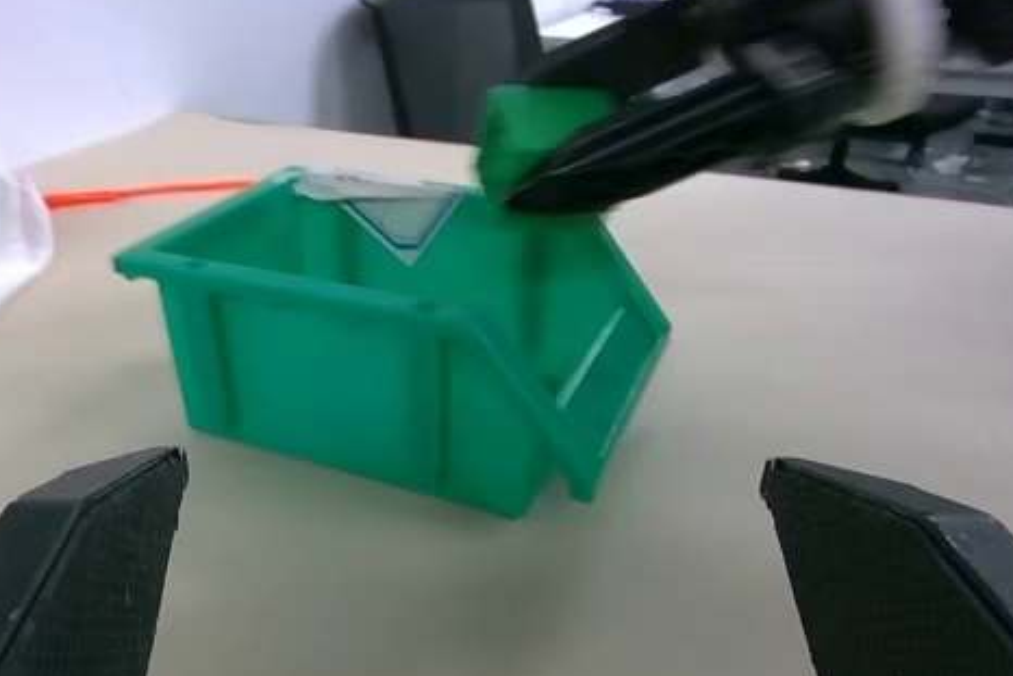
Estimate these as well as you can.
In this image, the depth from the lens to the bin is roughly 10.4 inches.
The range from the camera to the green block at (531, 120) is 10.1 inches.
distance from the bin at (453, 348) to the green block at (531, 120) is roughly 2.8 inches
